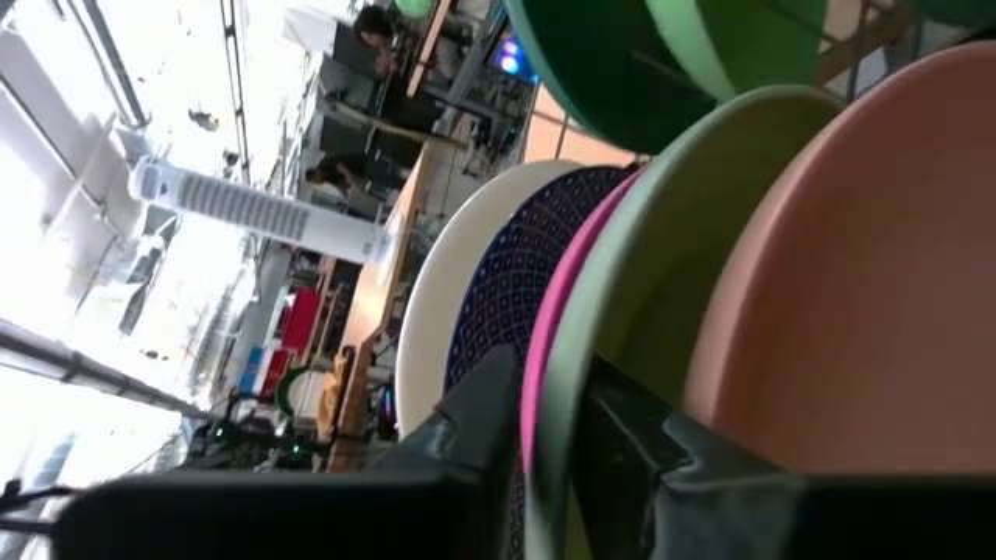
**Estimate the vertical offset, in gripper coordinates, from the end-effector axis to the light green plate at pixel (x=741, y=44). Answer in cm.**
up 7.7 cm

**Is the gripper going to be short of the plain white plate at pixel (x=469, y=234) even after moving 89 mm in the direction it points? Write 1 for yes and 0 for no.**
1

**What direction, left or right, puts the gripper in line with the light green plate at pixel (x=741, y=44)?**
right

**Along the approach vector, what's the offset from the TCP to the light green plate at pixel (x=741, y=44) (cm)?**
17.1 cm

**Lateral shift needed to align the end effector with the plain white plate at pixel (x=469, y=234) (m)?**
left 0.024 m

